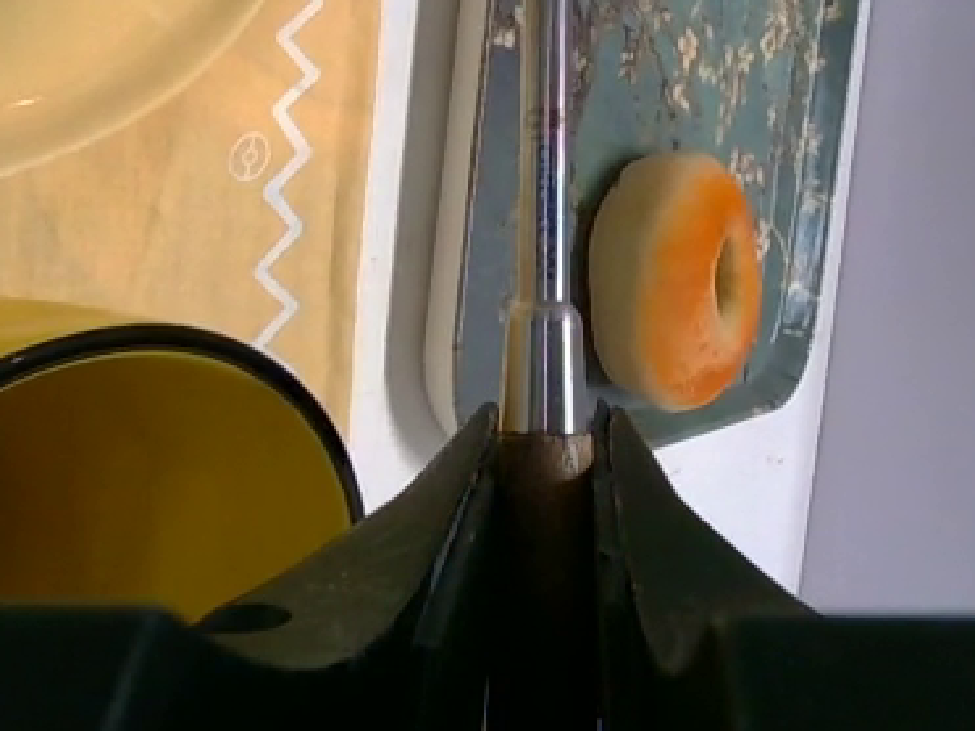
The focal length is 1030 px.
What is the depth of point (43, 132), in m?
0.17
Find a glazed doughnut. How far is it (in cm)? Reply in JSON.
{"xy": [674, 245], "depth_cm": 33.6}
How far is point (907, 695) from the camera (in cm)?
3.3
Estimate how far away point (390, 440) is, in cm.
28.0
